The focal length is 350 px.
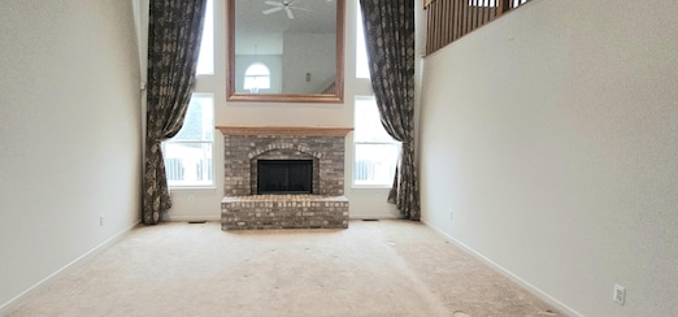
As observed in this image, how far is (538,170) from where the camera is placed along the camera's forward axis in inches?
120

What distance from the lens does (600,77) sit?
2469 millimetres

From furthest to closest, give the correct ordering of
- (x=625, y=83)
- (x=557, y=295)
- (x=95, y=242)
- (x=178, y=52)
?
(x=178, y=52)
(x=95, y=242)
(x=557, y=295)
(x=625, y=83)

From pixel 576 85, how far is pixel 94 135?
4.34m

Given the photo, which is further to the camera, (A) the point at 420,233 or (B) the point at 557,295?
(A) the point at 420,233

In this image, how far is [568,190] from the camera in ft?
8.99

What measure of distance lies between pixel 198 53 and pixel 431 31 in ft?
10.9

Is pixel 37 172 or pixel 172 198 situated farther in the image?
pixel 172 198

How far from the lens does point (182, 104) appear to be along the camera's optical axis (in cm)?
486

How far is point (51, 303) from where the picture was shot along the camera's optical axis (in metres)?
2.53

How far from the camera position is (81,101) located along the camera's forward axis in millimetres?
3266

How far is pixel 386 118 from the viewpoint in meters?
5.34

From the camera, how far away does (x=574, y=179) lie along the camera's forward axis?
2.69 metres

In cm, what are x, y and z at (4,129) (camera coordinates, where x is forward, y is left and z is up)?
(231, 235, 21)

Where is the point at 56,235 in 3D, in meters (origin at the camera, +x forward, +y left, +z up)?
(2.92, 2.47, -0.67)

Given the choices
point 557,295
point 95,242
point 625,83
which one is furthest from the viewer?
point 95,242

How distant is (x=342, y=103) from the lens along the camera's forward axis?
211 inches

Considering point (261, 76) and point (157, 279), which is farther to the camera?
point (261, 76)

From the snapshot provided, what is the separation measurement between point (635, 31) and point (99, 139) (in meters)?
4.60

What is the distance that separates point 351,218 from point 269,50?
110 inches

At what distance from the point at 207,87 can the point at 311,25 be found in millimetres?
1775

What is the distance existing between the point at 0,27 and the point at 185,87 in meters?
2.58

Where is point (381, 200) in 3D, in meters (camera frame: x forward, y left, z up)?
(5.56, -0.63, -0.65)
